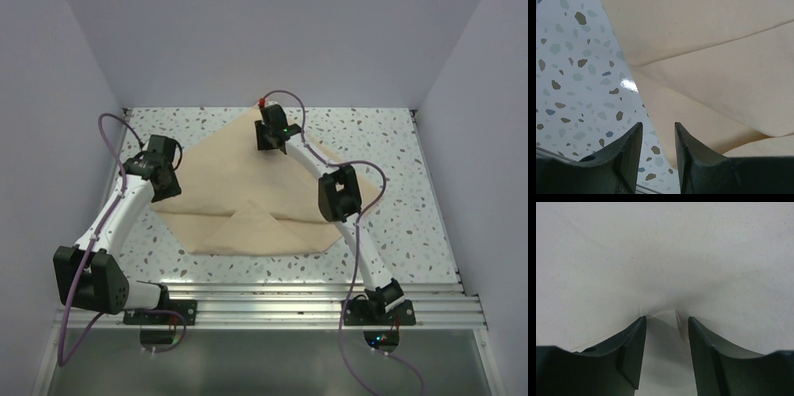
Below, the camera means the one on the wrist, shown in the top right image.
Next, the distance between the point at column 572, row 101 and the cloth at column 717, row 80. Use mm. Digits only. 266
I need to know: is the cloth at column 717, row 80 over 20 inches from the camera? no
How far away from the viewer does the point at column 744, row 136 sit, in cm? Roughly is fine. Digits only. 29
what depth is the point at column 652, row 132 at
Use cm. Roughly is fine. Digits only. 30
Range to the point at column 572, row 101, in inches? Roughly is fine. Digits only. 11
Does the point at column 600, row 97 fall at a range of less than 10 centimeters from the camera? no
